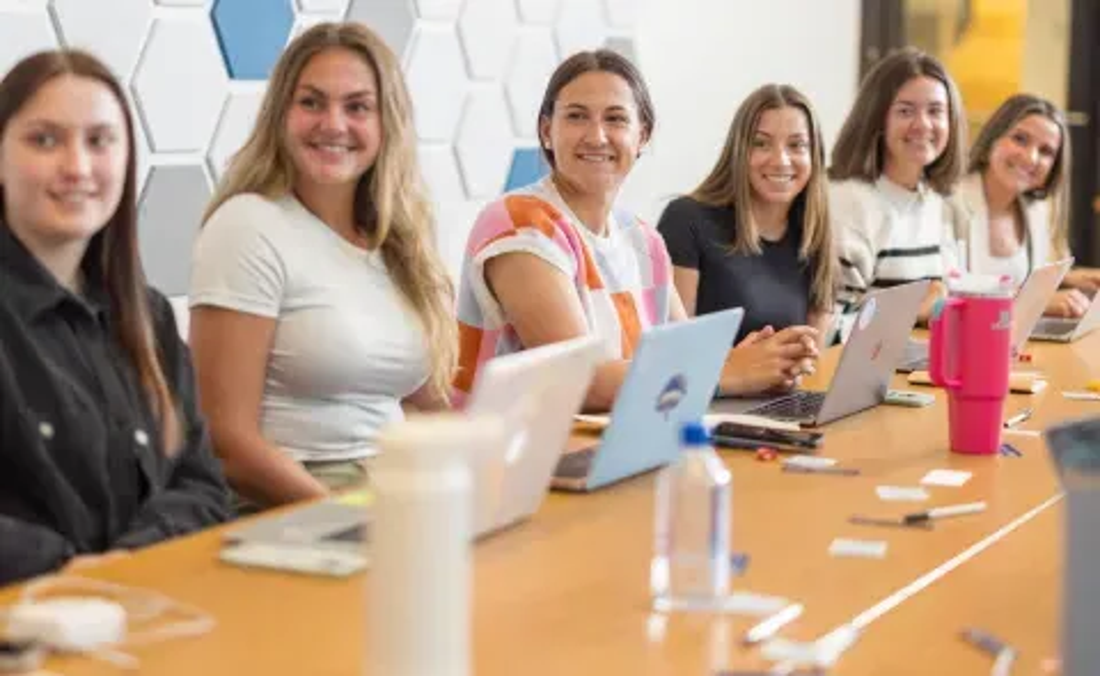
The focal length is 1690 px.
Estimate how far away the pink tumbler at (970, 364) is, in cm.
232.6
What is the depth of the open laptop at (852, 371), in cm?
255.5
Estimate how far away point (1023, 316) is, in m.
3.111
